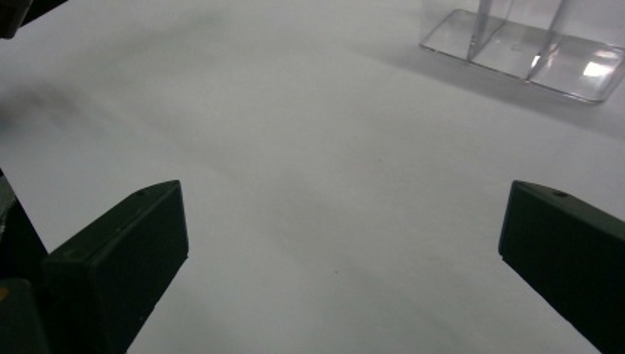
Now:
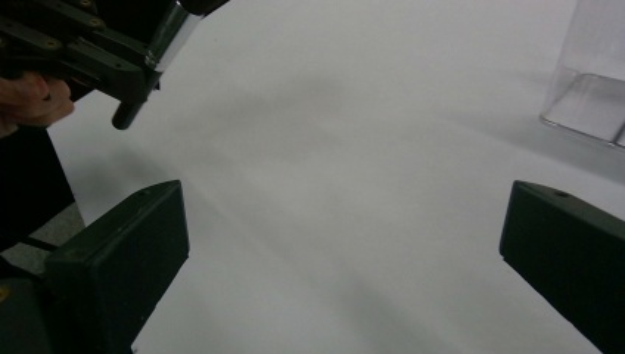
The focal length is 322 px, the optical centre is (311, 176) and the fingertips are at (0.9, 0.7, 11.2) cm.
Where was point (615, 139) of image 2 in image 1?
[468, 57]
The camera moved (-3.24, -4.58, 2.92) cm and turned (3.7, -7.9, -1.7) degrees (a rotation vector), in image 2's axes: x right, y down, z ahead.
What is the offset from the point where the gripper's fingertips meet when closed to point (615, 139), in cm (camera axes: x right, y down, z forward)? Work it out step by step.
Same point in image 1: (468, 57)
Lens distortion: small
Corrected for the turn = (468, 57) rotated by (-3.7, 7.9, 1.7) degrees = (526, 77)
Parallax in x = 526 - 615 = -89 px
Pixels from centre = 526 - 311 = 215 px
Depth = (focal length · move right - pixels from centre · move ahead) / parallax = (322 · (-3.24) - 215 · 2.92) / (-89) = (-1043.28 - 627.8) / (-89) = -1671.08 / (-89) = 18.8 cm
Right of the camera ≈ 17.9 cm
Down from the camera ≈ -2.2 cm
From the fingertips = (right, down, depth) - fingertips = (17.9, -2.2, 18.8) - (0.9, 0.7, 11.2) = (17.0, -2.9, 7.6) cm
Between the fingers? no
